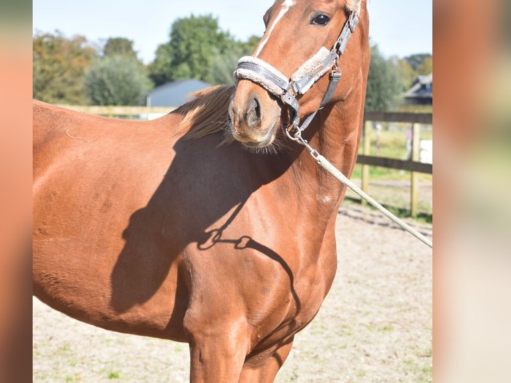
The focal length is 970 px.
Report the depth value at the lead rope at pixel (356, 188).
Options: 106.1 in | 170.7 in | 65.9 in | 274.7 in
106.1 in
